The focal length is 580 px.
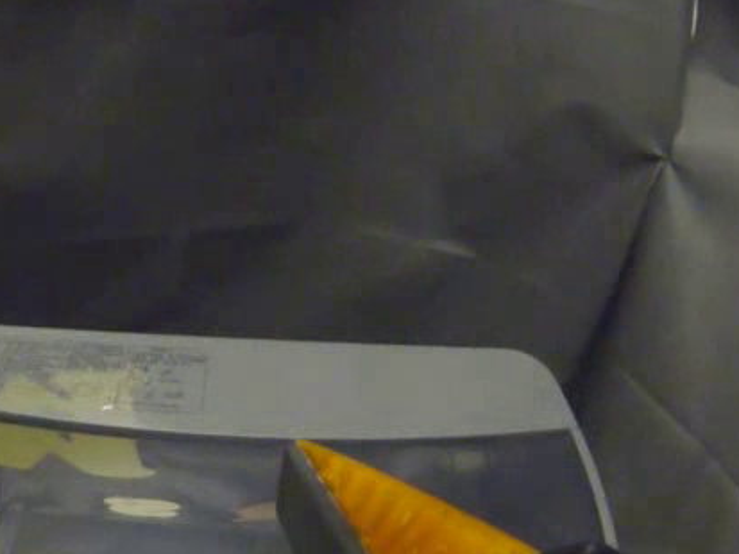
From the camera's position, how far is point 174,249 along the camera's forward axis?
69.1 cm

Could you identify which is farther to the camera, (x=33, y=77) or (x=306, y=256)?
(x=306, y=256)

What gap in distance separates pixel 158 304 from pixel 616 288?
621 mm

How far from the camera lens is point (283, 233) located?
0.718 metres

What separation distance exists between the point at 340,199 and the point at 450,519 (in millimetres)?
613

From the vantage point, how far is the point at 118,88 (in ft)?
1.732

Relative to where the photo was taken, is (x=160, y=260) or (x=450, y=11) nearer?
(x=450, y=11)

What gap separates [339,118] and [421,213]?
182mm

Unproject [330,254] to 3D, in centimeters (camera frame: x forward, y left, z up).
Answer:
(75.4, 5.1, 3.3)

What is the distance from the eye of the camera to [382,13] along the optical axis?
1.850 feet

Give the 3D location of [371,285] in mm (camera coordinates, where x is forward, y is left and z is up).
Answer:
(792, -3, -13)

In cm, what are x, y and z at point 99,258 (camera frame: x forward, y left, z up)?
(67.0, 33.8, 2.5)

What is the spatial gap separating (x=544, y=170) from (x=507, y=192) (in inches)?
2.33

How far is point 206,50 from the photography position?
0.532 m

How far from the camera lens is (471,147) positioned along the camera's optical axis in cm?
68.5

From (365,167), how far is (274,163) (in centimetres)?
11.1

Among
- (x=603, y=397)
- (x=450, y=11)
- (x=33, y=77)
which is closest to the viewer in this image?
(x=33, y=77)

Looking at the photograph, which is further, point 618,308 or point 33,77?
point 618,308

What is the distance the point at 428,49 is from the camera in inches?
23.74

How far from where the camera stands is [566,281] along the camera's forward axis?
74.0 cm

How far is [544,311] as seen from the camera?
0.766 metres

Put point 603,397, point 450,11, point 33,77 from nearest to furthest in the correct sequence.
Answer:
point 33,77 → point 450,11 → point 603,397

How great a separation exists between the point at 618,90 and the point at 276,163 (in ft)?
1.419
